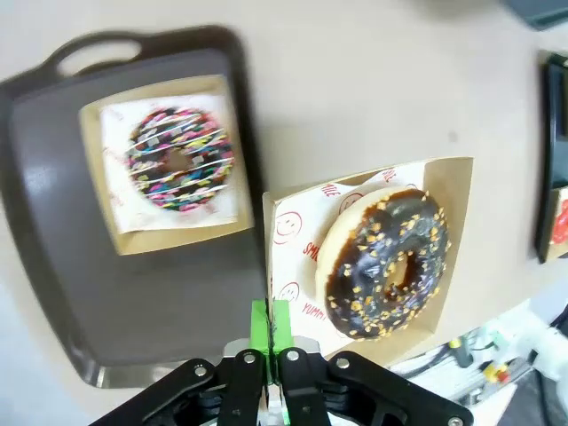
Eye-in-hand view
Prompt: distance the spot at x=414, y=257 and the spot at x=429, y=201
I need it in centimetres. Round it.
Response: ~3 cm

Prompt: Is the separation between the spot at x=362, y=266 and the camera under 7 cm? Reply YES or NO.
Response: NO

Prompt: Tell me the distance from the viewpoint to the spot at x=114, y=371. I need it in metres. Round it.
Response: ~0.35 m

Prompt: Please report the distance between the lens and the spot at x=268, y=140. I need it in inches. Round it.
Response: ~12 in

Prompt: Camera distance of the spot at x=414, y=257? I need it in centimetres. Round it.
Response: ~16 cm

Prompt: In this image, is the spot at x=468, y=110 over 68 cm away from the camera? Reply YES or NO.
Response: NO

